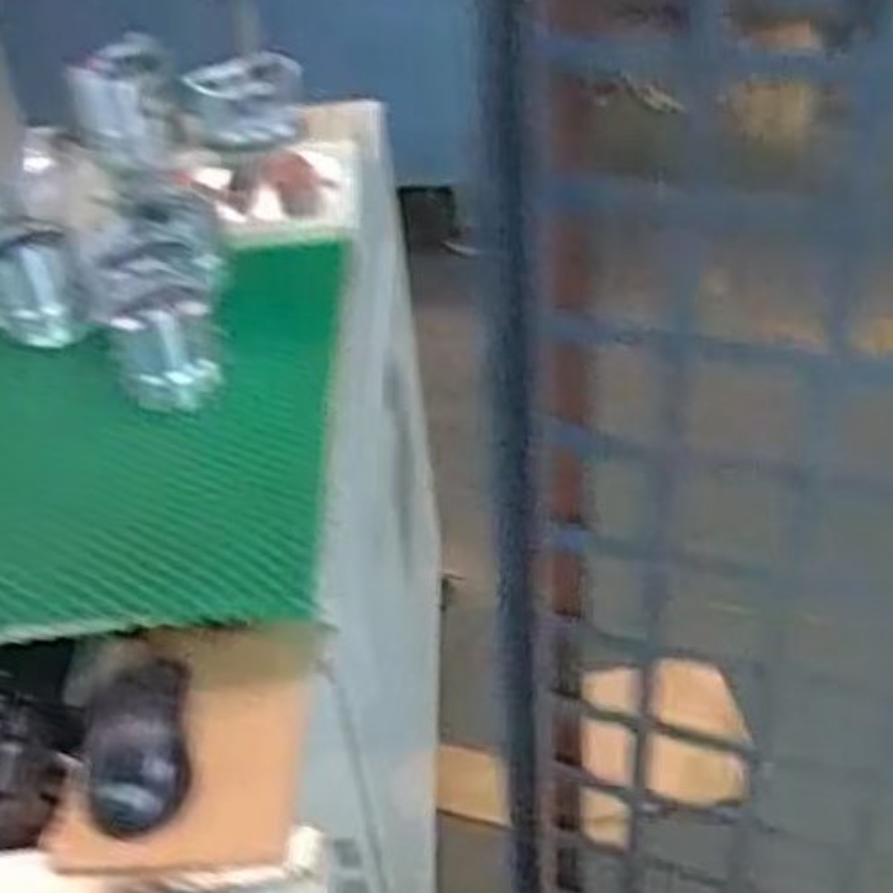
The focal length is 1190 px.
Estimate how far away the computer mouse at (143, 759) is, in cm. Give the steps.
Edge pixels: (132, 661), (139, 839)
Actual size ≈ 10.5 cm
Apparent size = sqrt((139 - 132)^2 + (839 - 661)^2) = 178 px
Distance from the camera = focal length * actual size / apparent size = 1190 * 10.5 / 178 = 70.2 cm
